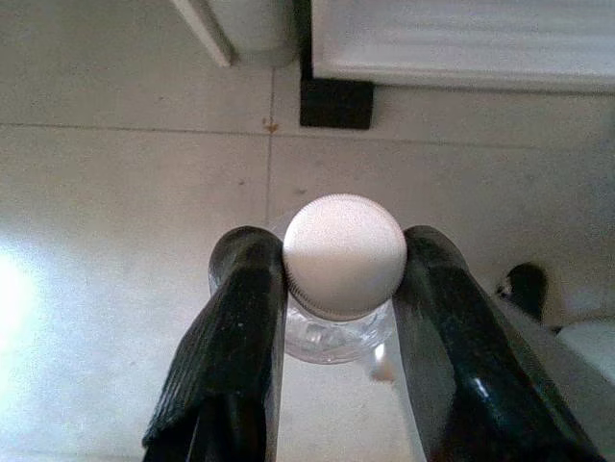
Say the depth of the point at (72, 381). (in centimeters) 67.7
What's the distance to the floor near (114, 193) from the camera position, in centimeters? 65.9
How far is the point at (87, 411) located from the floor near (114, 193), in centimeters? 38.7
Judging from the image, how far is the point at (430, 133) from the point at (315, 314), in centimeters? 60.3
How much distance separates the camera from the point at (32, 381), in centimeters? 68.0
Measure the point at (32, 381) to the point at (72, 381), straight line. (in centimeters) 7.3
